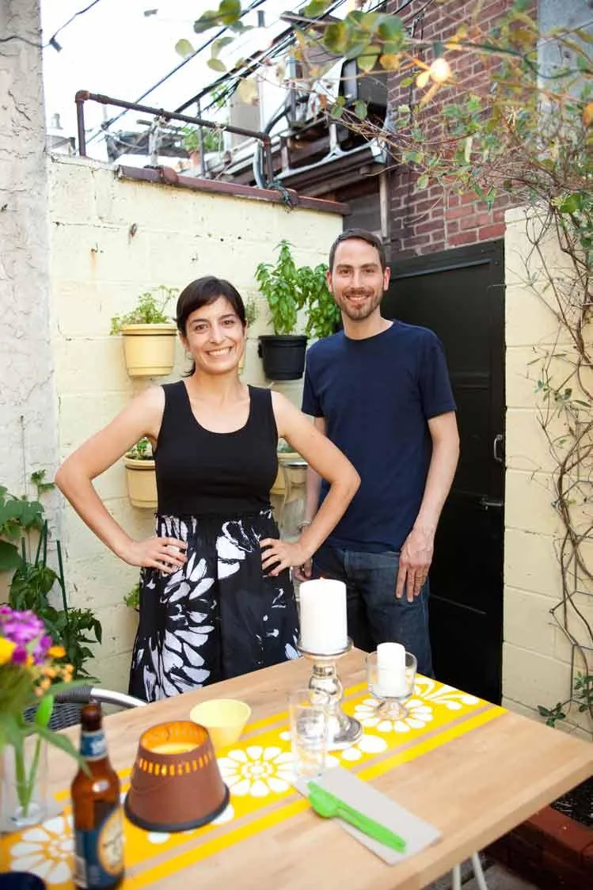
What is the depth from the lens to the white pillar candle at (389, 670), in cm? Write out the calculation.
Opposite edges: (391, 642), (393, 698)
Actual size across the view ≈ 11.2 cm
Size in the image = √((393 − 391)² + (698 − 642)²) = 56 px
Focal length ≈ 730 px
Depth = focal length × actual size ÷ size in the image = 730 × 11.2 ÷ 56 = 146.0 cm
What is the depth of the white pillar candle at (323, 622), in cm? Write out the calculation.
Opposite edges: (322, 578), (324, 656)
Actual size across the view ≈ 14.2 cm
Size in the image = √((324 − 322)² + (656 − 578)²) = 78 px
Depth = focal length × actual size ÷ size in the image = 730 × 14.2 ÷ 78 = 132.9 cm
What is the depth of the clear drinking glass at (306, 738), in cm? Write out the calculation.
Opposite edges: (307, 689), (311, 776)
Actual size across the view ≈ 14.7 cm
Size in the image = √((311 − 307)² + (776 − 689)²) = 87 px
Depth = focal length × actual size ÷ size in the image = 730 × 14.7 ÷ 87 = 123.3 cm
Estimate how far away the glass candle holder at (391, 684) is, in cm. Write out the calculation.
Opposite edges: (404, 649), (404, 718)
Actual size across the view ≈ 13.8 cm
Size in the image = 718 − 649 = 69 px
Depth = focal length × actual size ÷ size in the image = 730 × 13.8 ÷ 69 = 146.0 cm
